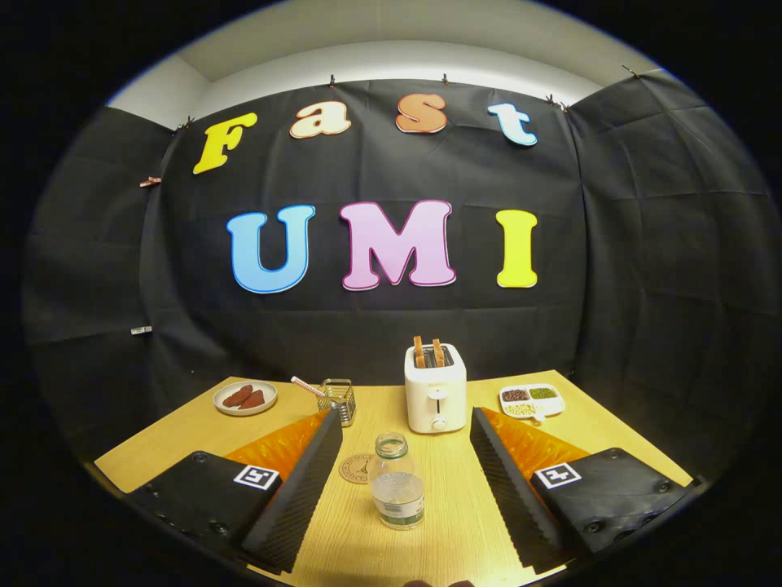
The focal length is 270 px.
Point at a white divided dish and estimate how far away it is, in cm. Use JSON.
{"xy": [549, 406], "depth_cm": 53.1}
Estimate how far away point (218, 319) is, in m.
0.803
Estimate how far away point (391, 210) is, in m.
0.795
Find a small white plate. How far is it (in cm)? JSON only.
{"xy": [266, 388], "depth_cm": 70.5}
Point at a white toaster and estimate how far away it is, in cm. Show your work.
Position in the image: (437, 384)
Edge pixels: (405, 391), (465, 386)
Size in pixels = sqrt((465 - 405)^2 + (391 - 386)^2) = 60 px
Physical size: about 11.7 cm
Distance = focal length * physical size / size in pixels = 270 * 11.7 / 60 = 52.6 cm
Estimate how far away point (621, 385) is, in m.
0.745
